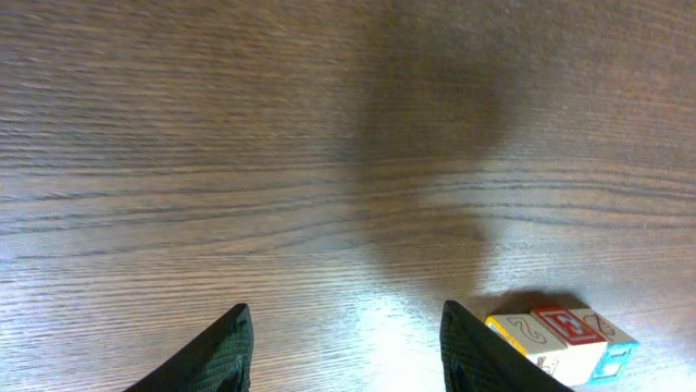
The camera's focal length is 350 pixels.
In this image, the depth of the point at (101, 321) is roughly 129mm.
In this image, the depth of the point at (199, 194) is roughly 124mm.
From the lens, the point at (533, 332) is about 192mm away.
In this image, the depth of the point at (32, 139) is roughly 102mm.
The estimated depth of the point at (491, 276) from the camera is 189mm.
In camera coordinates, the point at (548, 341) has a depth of 188mm.
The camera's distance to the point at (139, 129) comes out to 110mm.
